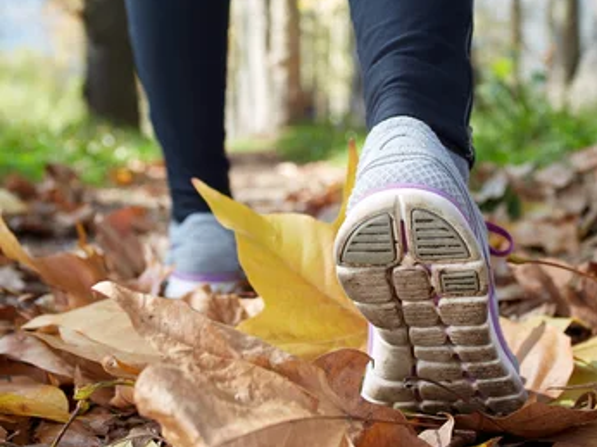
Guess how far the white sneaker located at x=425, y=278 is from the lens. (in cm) The depth is 80.5 cm.
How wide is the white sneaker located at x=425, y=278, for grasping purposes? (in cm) That'd be about 8.6 cm.
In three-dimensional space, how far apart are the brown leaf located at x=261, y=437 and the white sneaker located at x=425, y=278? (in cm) roughly 15.8 cm
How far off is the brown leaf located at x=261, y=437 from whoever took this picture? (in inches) Roughly 27.5 in from the viewpoint.
